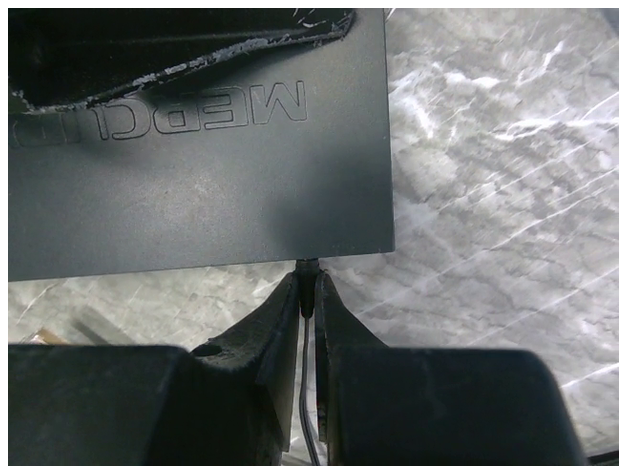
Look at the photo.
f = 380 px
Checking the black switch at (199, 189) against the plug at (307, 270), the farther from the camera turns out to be the plug.
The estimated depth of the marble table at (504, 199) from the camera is 14cm.
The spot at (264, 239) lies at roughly 12cm from the camera.
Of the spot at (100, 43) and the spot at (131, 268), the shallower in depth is the spot at (100, 43).
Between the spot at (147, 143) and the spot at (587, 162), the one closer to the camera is the spot at (147, 143).
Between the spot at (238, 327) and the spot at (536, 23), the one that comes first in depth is the spot at (238, 327).
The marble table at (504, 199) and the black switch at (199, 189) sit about 11cm from each other.
